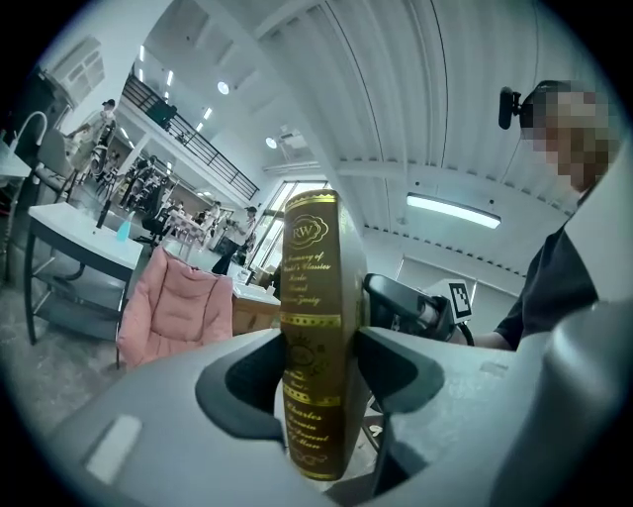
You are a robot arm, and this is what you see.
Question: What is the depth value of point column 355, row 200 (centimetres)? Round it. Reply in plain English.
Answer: The range from the camera to point column 355, row 200 is 273 cm.

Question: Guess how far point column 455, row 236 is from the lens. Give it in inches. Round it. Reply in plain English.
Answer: Seen from the camera, point column 455, row 236 lies at a depth of 84 in.

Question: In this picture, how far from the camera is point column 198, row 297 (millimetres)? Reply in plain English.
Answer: The camera sees point column 198, row 297 at a depth of 892 mm.

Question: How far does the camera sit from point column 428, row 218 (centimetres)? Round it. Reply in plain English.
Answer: From where the picture was taken, point column 428, row 218 is about 216 cm away.

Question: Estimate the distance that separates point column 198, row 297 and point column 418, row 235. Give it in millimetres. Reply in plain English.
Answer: In the real scene, point column 198, row 297 and point column 418, row 235 are separated by 3576 mm, point to point.

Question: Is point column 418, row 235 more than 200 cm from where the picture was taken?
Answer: yes

